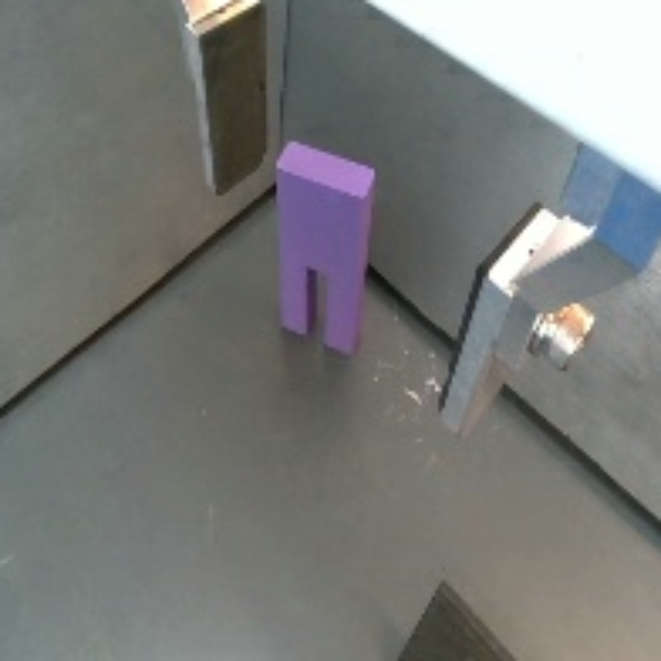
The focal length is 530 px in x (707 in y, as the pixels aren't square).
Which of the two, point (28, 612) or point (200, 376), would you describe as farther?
point (200, 376)

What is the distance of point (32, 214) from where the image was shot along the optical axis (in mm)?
330

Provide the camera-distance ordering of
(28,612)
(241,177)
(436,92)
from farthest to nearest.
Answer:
1. (436,92)
2. (28,612)
3. (241,177)

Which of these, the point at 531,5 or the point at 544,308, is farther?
the point at 544,308

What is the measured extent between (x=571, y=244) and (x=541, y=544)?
0.776 feet

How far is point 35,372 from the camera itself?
331mm

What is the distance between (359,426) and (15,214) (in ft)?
0.785

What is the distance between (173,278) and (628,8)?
1.169ft

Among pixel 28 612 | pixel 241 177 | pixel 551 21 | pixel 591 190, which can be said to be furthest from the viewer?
pixel 28 612

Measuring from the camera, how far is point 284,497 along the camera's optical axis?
1.005 ft

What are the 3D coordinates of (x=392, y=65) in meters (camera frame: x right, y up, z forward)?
(0.044, 0.143, 0.391)

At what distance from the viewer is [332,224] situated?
30.2cm

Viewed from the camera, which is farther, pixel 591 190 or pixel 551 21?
pixel 591 190

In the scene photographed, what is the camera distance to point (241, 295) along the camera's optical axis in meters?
0.385

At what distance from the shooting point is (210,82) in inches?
5.93

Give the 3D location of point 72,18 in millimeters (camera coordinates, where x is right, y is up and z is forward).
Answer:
(-170, 154, 347)

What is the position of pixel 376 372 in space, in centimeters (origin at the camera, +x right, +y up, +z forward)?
(3.0, -2.1, 35.5)

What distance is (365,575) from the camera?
28.5 centimetres

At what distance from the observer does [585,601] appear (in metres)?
0.283

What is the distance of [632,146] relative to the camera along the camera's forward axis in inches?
2.71

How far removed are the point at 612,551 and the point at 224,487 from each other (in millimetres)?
223

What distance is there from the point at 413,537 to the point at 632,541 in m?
0.125

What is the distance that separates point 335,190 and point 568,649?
0.713 ft
